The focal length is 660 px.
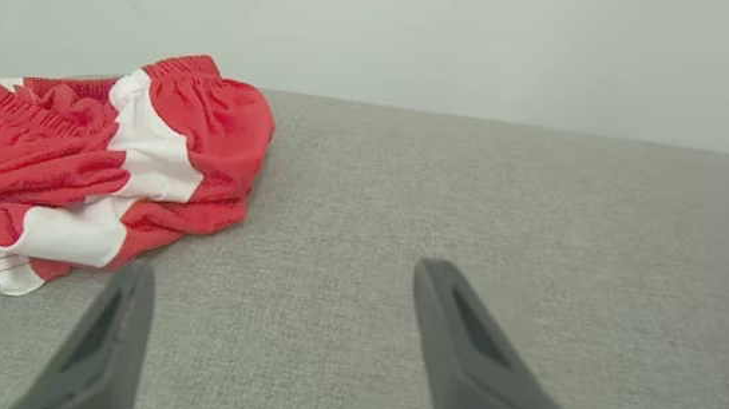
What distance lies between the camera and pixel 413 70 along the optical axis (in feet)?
2.122

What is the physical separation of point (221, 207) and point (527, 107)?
426 millimetres

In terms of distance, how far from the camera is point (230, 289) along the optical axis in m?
0.271

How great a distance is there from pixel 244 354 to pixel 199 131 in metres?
0.134

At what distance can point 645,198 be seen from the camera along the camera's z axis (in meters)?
0.386

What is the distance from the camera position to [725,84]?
63.5cm

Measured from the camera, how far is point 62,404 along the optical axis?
0.233 feet

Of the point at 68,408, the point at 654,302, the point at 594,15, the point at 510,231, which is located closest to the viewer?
the point at 68,408

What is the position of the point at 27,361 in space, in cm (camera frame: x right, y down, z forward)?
(-12.8, 5.9, 22.8)

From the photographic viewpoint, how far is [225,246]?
296 mm

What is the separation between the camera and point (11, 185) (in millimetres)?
257

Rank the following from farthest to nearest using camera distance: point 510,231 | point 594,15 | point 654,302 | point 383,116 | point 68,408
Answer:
point 594,15, point 383,116, point 510,231, point 654,302, point 68,408

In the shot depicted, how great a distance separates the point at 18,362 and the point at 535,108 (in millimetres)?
540

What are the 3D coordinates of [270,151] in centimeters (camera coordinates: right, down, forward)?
(-5.6, -3.1, 38.5)

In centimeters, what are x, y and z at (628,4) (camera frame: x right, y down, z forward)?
(22.8, -17.3, 61.2)

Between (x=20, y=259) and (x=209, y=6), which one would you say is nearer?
(x=20, y=259)

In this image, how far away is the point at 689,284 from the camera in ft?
1.020

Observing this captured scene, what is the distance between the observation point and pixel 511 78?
64.4 centimetres

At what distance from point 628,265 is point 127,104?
0.851 feet

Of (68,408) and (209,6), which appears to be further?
(209,6)

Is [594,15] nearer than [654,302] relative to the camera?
No

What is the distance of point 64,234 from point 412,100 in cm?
45.6

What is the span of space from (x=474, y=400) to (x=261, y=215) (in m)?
0.245
